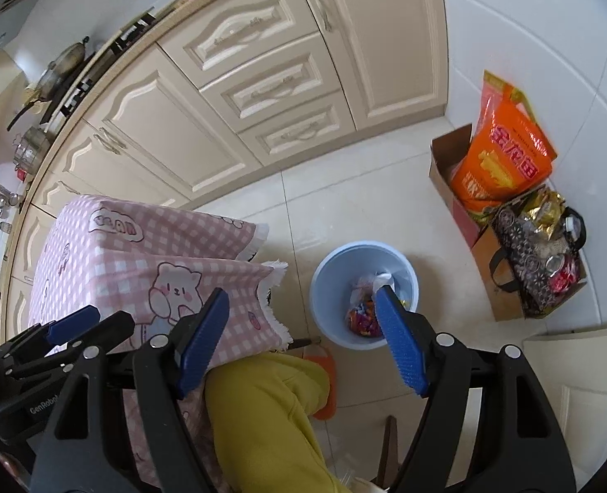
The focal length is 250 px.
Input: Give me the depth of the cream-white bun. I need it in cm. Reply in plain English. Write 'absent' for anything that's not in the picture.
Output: absent
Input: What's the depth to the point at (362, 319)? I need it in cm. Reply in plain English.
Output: It's roughly 71.6 cm from the lens.
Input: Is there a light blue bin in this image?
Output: yes
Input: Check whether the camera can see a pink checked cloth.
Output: yes
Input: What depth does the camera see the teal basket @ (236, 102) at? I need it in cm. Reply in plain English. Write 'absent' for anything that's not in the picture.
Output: absent
